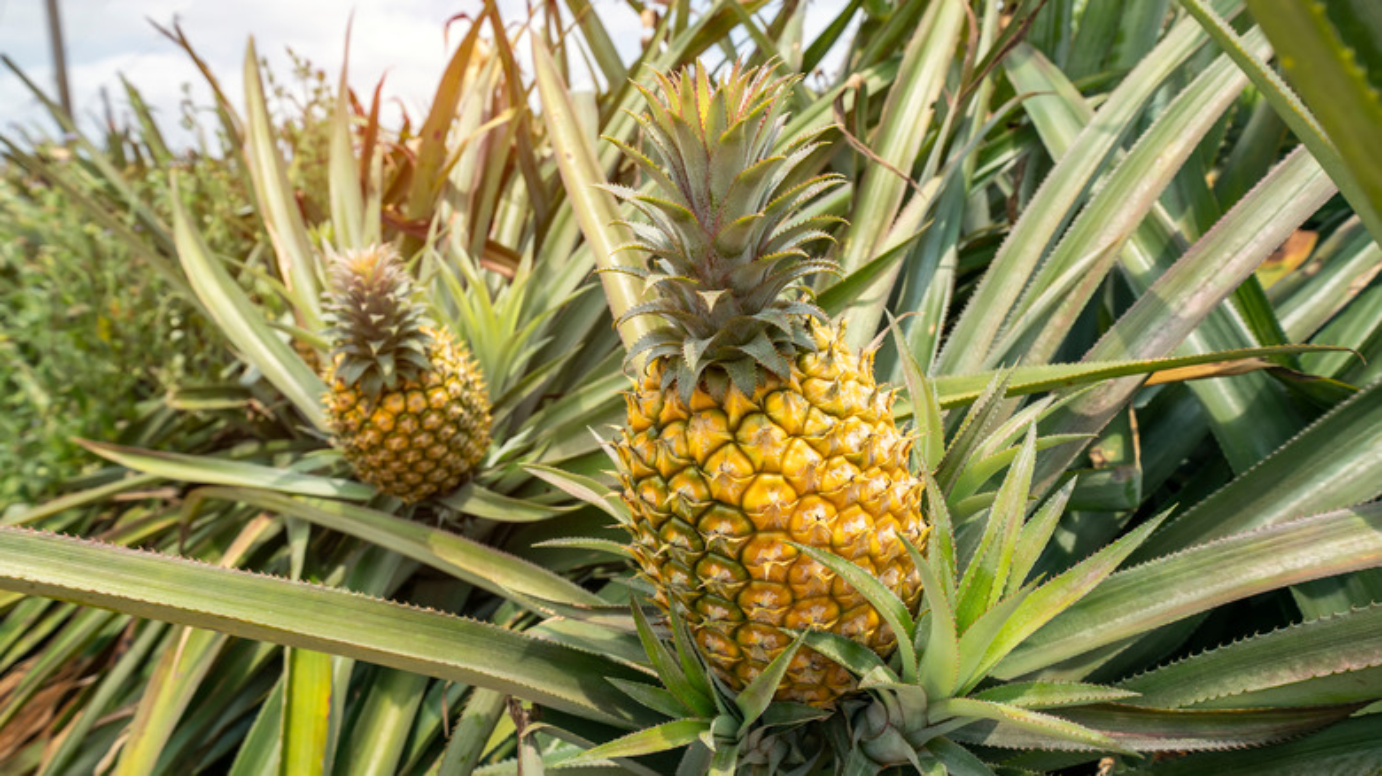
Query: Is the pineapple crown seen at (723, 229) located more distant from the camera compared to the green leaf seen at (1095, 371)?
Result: No
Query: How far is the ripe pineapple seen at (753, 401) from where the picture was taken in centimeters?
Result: 40.5
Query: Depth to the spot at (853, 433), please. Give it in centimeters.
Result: 40.6
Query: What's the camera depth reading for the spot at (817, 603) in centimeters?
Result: 41.7
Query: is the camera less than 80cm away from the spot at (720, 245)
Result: Yes
